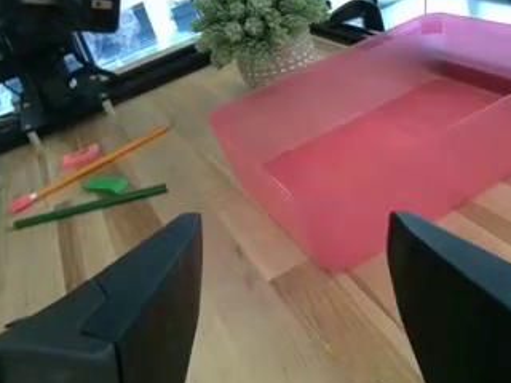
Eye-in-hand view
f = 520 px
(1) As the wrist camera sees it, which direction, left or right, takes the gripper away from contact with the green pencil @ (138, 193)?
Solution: Right
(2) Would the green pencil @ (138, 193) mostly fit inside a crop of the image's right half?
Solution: No
